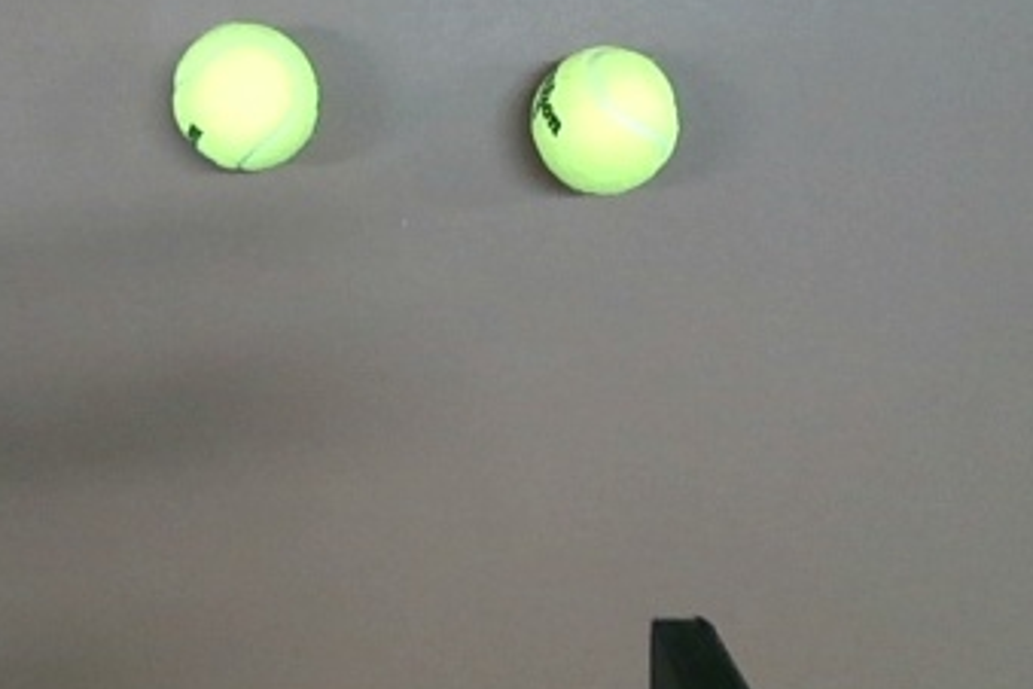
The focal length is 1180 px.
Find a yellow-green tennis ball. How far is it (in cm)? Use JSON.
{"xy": [242, 86], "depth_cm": 52.0}
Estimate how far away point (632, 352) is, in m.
0.598
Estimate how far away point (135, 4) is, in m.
0.571
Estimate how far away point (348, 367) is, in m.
0.596
